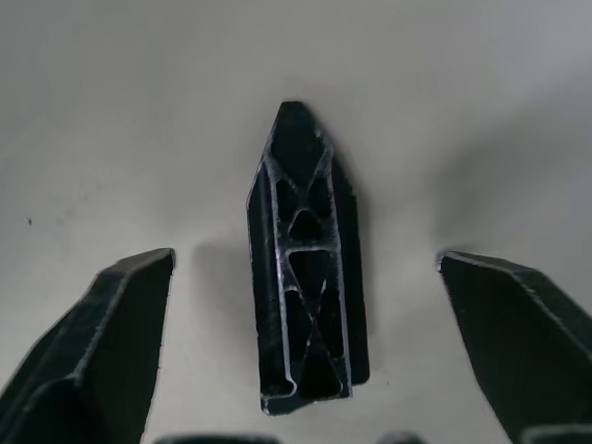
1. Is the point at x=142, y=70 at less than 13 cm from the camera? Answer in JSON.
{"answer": true}
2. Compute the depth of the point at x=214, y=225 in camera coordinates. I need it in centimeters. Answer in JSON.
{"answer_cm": 10.1}
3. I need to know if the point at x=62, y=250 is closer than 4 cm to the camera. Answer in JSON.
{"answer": false}
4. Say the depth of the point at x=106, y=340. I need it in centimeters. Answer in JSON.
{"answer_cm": 6.4}
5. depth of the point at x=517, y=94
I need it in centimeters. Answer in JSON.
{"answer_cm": 9.5}
